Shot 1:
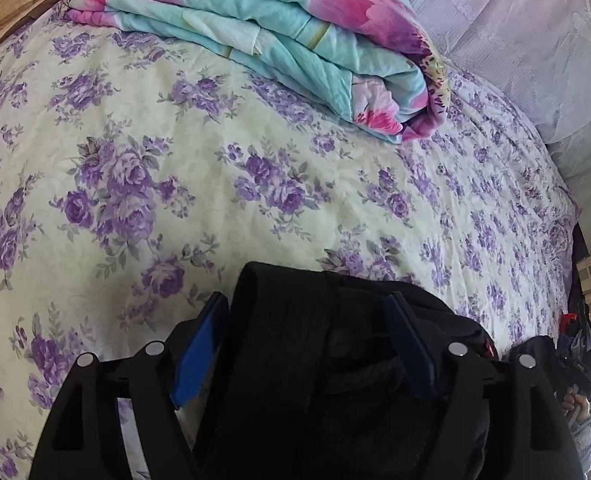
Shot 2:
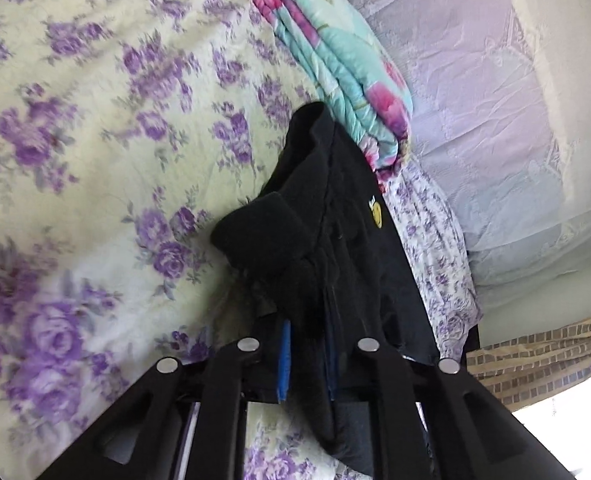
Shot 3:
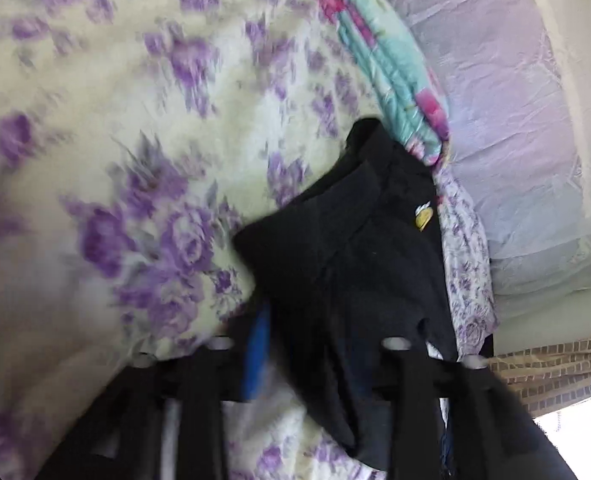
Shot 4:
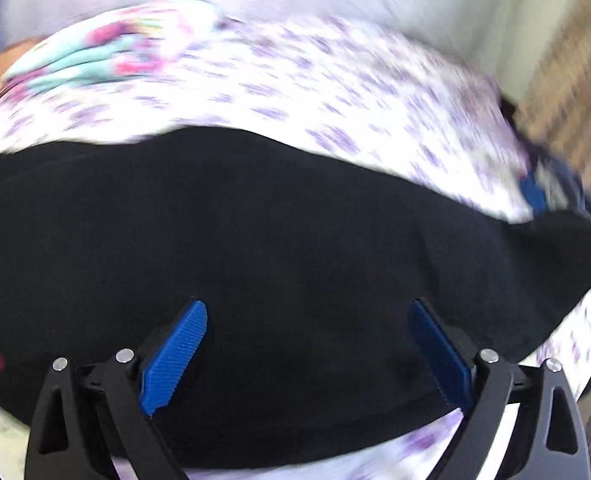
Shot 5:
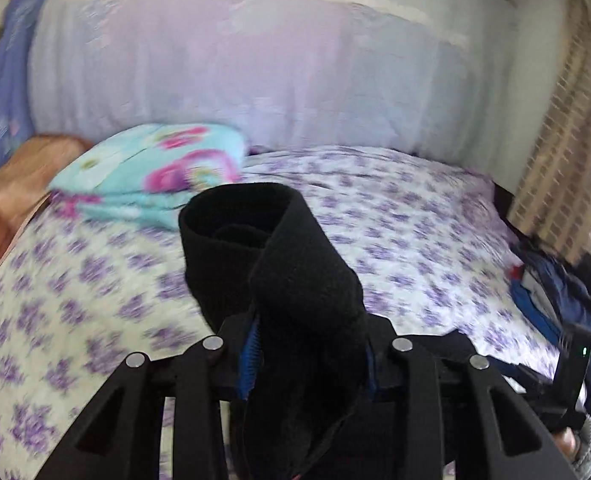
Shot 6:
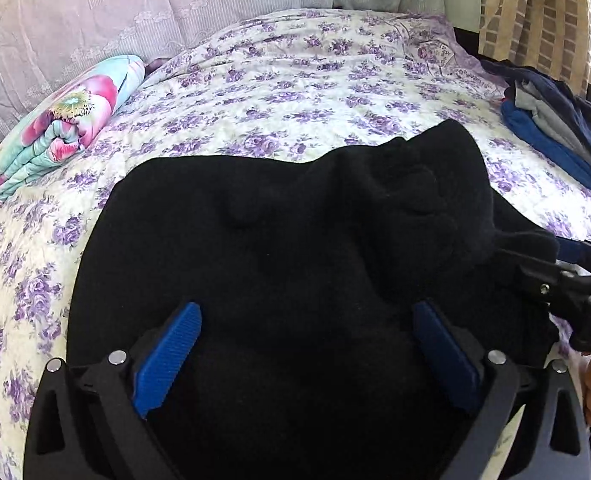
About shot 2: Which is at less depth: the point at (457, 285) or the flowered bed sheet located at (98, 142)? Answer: The flowered bed sheet located at (98, 142).
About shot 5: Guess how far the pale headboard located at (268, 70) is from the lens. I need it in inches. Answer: 26.8 inches.
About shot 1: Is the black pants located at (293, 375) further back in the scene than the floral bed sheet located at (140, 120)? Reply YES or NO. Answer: NO.
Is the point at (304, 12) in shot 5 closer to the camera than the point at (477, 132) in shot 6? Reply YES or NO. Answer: NO.
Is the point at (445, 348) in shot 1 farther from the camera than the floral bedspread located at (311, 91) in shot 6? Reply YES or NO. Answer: NO.
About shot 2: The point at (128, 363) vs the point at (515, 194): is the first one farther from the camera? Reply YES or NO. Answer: NO.
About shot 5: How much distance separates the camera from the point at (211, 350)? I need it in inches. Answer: 2.9 inches.
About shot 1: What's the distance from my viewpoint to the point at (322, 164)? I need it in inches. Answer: 6.7 inches.
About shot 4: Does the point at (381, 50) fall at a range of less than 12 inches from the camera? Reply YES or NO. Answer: NO.
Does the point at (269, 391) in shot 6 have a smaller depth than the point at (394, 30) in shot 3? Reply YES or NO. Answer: YES.
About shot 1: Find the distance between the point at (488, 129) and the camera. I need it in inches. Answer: 16.8 inches.
